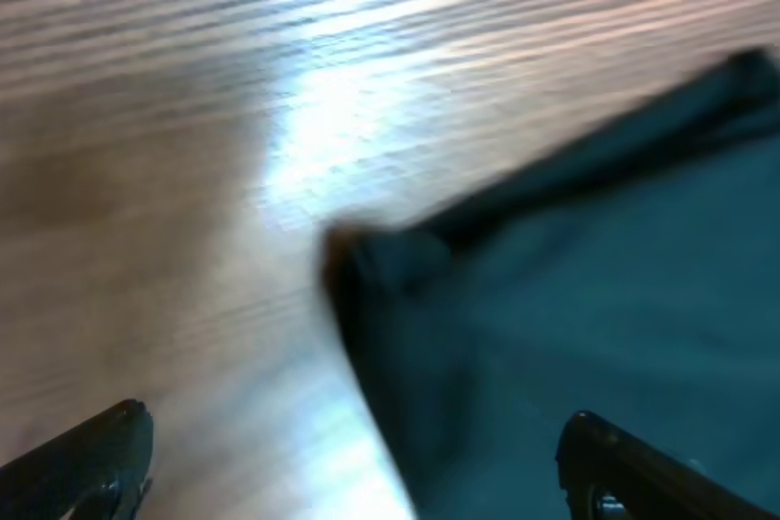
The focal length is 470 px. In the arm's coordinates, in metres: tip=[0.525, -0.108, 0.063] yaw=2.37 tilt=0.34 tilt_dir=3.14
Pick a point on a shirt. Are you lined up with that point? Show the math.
Shirt: at (590, 291)
Where the gripper would land: (310, 319)
Gap right in the picture ≈ 0.106 m
Gap up in the picture ≈ 0.004 m
Picture right, in the arm's axes = (cos(yaw), sin(yaw)) = (cos(2.37), sin(2.37)) = (-0.717, 0.697)
Picture up, in the arm's axes = (-sin(yaw), cos(yaw)) = (-0.697, -0.717)
Move = gap right × picture right + gap up × picture up = 0.106 × (-0.717, 0.697) + 0.004 × (-0.697, -0.717) = (-0.079, 0.071) m
Goal = tip + move = (0.525, -0.108) + (-0.079, 0.071) = (0.446, -0.037) m
Length of the move = √((-0.079)² + 0.071²) = 0.106 m
Lined up (within 0.02 m)? 0.106 ≥ 0.02, so no
